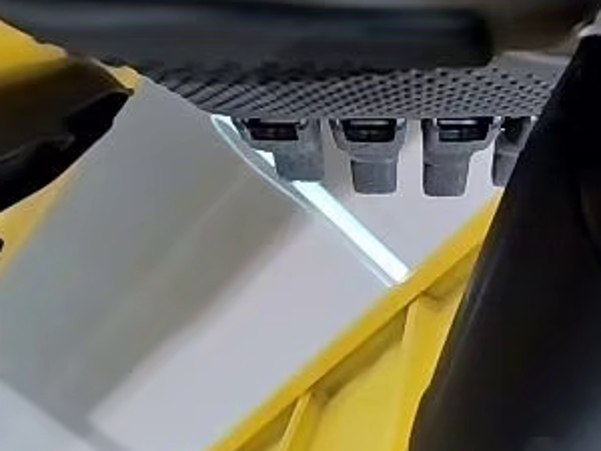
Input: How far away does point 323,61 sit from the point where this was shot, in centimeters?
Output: 7 cm
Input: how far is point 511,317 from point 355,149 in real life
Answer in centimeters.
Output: 8 cm
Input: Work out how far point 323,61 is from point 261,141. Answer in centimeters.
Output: 7 cm
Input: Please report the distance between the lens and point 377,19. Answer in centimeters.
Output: 6 cm
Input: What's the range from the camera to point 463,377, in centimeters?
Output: 7 cm
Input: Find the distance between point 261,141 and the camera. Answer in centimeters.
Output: 13 cm
